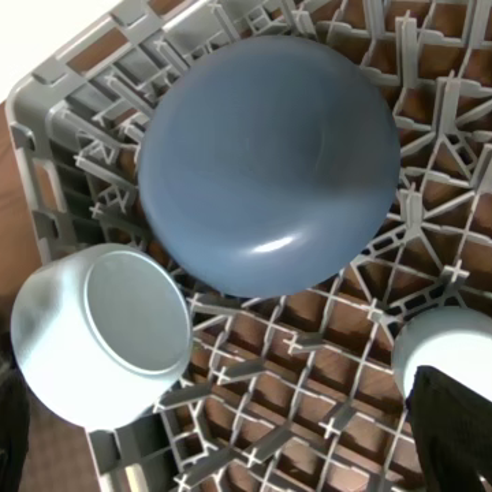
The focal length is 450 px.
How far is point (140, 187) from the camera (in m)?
0.335
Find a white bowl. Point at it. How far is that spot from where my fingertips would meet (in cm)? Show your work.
Where the fingertips would meet: pixel (223, 406), depth: about 9.5 cm
White bowl: pixel (99, 330), depth: about 23.9 cm
Ahead = object depth - fingertip depth = 23.9 - 9.5 = 14.4 cm
Right of the fingertips: about -6.7 cm
Down from the fingertips: about 1.2 cm
Total distance = sqrt(ahead^2 + right^2 + down^2) = sqrt(14.4^2 + (-6.7)^2 + 1.2^2) = 15.9 cm
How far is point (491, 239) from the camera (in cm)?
30.9
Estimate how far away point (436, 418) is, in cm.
8.5
